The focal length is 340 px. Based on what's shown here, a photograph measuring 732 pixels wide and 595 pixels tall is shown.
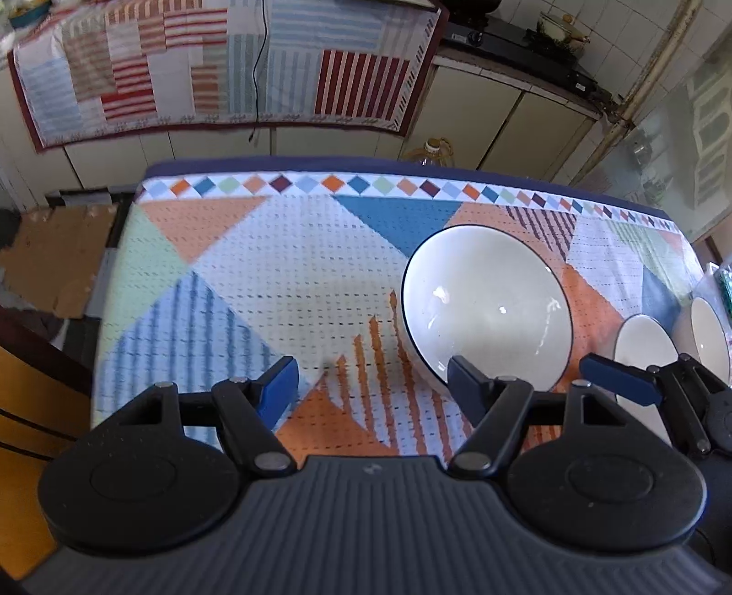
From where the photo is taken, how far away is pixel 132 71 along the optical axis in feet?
2.157

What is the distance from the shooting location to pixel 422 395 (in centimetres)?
21.5

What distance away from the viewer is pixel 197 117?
0.869 meters

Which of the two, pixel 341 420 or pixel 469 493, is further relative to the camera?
pixel 341 420

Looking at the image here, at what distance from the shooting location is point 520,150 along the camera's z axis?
1.163 m

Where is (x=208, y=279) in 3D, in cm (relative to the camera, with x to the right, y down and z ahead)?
(-11.4, -0.2, 22.2)

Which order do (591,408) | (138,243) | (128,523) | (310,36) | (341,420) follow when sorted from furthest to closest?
(310,36)
(138,243)
(341,420)
(591,408)
(128,523)

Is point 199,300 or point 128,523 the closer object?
point 128,523

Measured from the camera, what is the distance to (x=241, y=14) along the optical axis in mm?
615

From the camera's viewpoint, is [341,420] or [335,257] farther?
[335,257]

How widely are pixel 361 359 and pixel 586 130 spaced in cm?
137.0

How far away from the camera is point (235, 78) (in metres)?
0.786

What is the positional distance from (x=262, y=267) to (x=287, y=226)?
1.61 inches

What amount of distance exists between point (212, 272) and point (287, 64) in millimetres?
821

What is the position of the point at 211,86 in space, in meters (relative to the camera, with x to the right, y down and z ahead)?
(-0.456, -0.563, 0.786)

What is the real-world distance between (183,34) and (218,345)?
0.900 meters

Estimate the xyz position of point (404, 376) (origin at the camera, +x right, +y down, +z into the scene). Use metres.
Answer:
(0.023, 0.062, 0.219)

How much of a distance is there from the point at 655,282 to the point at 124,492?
51.6 centimetres

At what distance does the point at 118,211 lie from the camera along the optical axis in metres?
1.048

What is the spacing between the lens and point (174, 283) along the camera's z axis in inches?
8.46

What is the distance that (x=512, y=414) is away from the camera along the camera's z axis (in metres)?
0.077

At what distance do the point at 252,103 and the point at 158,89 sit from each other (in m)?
0.306

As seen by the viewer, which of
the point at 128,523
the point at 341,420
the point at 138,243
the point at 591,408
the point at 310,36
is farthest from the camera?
the point at 310,36
